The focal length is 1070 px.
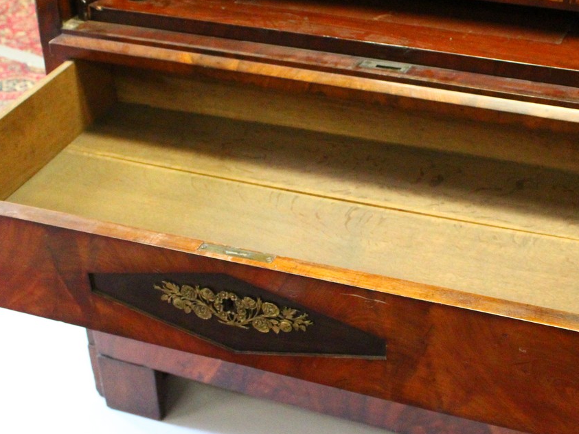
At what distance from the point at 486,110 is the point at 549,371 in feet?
1.44

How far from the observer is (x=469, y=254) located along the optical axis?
1.47 meters

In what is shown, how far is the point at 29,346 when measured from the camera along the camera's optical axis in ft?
6.78

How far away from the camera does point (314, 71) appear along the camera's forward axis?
1554 millimetres

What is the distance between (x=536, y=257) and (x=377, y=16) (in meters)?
0.46

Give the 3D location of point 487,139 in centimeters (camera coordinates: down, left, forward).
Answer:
(-12, -31, 167)

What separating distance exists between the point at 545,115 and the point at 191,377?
74 centimetres

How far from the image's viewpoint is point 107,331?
55.3 inches

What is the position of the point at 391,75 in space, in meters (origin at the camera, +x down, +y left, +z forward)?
(-0.20, -0.15, 1.51)

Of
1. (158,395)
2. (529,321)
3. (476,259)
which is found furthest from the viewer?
(158,395)

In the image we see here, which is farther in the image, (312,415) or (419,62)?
(312,415)

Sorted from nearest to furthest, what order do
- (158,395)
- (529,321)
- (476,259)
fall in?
(529,321), (476,259), (158,395)

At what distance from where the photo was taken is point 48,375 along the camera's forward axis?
6.51 ft

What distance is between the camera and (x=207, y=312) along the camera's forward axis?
1.32m

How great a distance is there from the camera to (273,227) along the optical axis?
5.14 feet

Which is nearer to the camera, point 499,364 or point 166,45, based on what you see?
point 499,364

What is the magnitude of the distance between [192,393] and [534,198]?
0.72 meters

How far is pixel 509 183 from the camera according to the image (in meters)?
1.62

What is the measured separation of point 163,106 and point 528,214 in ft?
2.24

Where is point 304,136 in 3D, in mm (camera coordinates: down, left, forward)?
(-134, -25, 1787)

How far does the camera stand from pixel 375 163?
5.60 feet

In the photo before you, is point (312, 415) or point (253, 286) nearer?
point (253, 286)

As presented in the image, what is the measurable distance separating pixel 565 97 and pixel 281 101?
1.78ft
